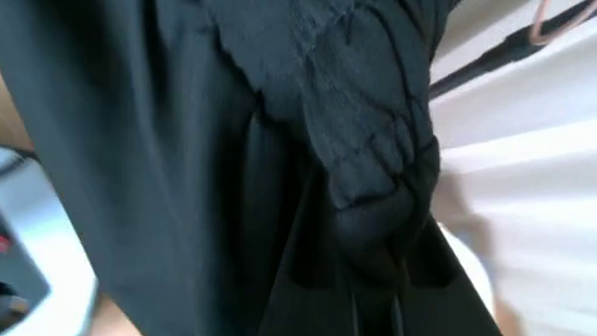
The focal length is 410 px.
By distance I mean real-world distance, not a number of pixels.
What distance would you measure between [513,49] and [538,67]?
14.10 inches

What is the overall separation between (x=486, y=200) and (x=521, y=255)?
0.180m

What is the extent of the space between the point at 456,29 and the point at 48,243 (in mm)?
921

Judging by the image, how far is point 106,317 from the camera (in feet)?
3.106

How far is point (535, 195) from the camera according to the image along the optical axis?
2.963ft

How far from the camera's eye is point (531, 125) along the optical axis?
0.826m

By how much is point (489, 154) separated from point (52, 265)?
3.213 feet

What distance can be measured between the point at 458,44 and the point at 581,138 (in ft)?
1.048

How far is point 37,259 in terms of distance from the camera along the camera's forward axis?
2.493 feet

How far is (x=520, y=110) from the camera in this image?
83.7 cm

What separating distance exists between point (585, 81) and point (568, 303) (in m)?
0.634

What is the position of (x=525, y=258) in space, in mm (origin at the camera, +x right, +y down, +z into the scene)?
(616, 245, 1048)

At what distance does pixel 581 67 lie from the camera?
66.2cm

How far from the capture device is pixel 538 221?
0.936 metres

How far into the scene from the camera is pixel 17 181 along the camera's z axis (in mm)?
760

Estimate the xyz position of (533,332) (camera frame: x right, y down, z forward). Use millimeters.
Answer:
(734, 516, 1197)

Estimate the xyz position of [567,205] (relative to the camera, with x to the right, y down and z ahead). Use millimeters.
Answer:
(589, 82, 841)

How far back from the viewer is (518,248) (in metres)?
1.057
